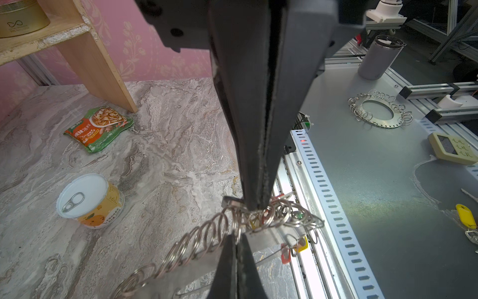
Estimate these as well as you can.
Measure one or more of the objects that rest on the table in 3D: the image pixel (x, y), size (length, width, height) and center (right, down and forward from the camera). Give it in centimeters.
- yellow tin can: [90, 199], [7.6, 7.1, 6.2], [-26.0, 9.1, 30.5] cm

